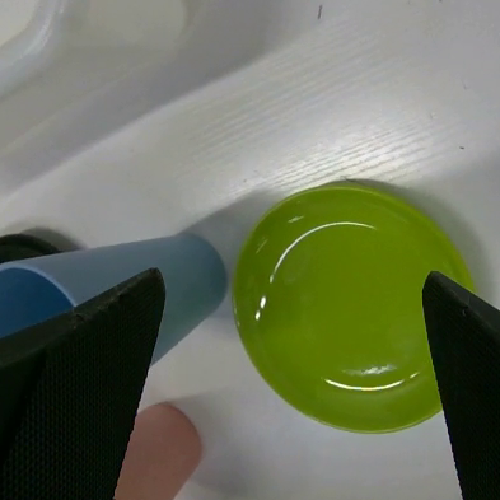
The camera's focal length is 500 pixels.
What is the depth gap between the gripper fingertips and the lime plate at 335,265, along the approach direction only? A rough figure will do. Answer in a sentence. The forward distance from the fingertips along the tool axis to the lime plate at 335,265 is 9 centimetres.
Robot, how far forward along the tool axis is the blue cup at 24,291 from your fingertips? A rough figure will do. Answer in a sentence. Along the gripper's pointing direction, the blue cup at 24,291 lies ahead of the fingertips by 6 centimetres.
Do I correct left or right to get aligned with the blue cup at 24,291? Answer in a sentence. From the hand's current position, the blue cup at 24,291 is to the left.
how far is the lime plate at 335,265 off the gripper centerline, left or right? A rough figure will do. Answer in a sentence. The side-to-side move that centers the gripper on the lime plate at 335,265 is 2 centimetres to the right.
